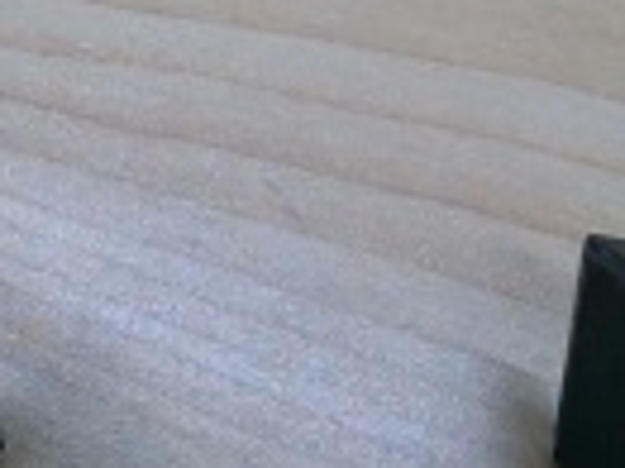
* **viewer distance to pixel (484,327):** 12 centimetres
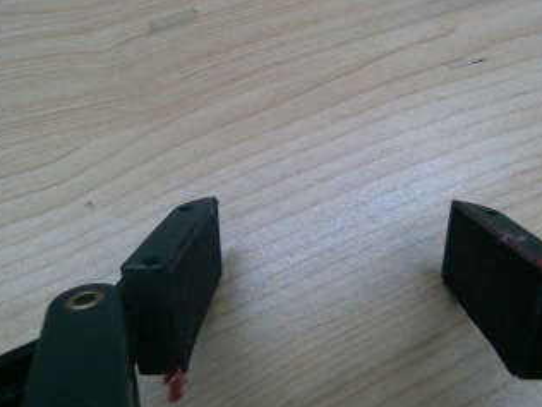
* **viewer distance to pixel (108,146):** 13 centimetres
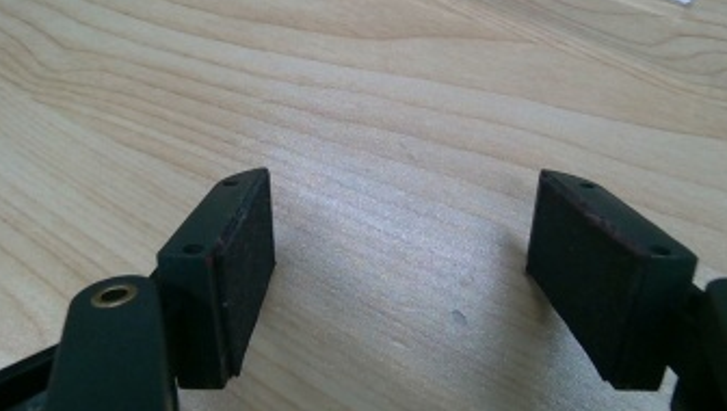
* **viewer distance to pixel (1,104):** 13 centimetres
